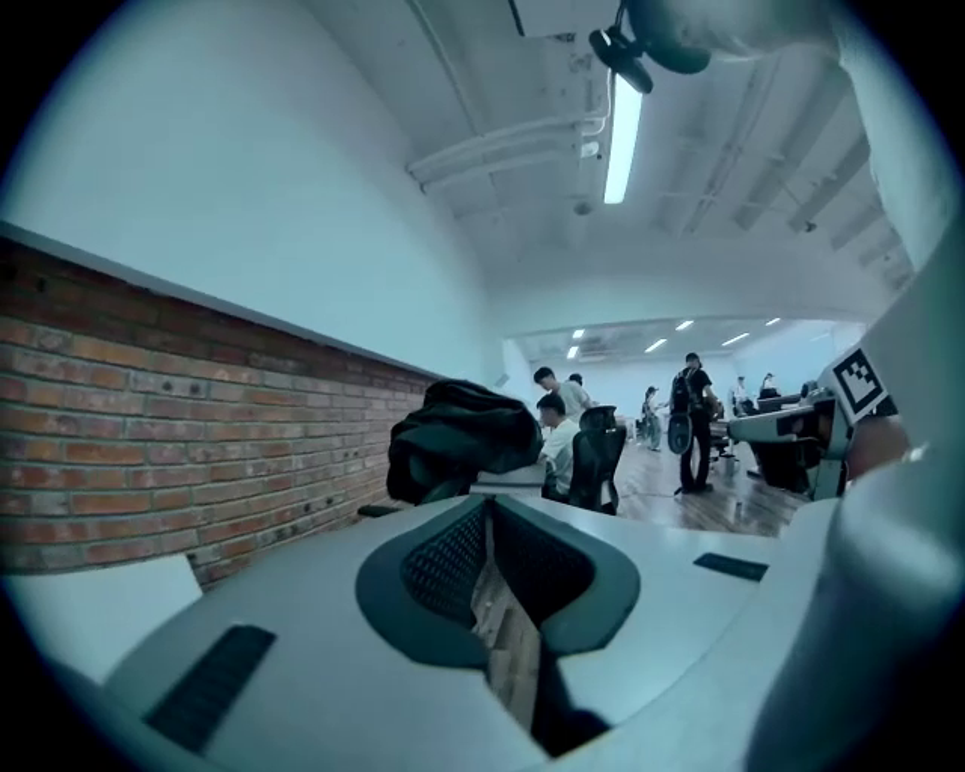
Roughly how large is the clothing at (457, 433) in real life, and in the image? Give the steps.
Real span ~ 32.1 cm
Endpoints: (390, 464), (525, 404)
Span in the image = sqrt((525 - 390)**2 + (464 - 404)**2) = 148 px
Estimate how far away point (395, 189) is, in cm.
106.4
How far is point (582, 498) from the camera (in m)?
1.319
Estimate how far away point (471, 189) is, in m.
1.653
